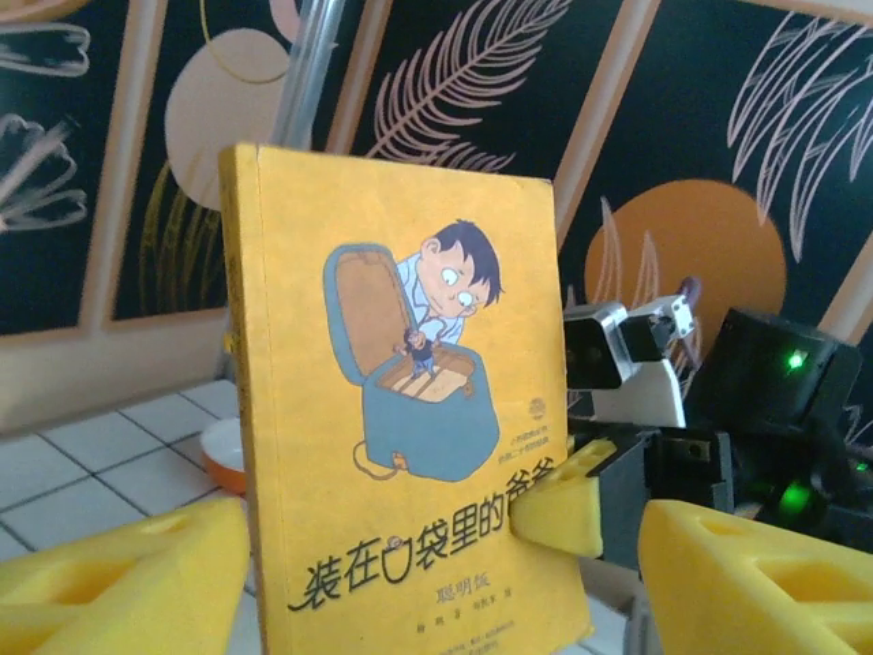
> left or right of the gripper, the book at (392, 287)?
left
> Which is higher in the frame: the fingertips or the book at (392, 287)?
The book at (392, 287)
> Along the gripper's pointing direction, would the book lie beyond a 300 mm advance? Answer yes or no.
No
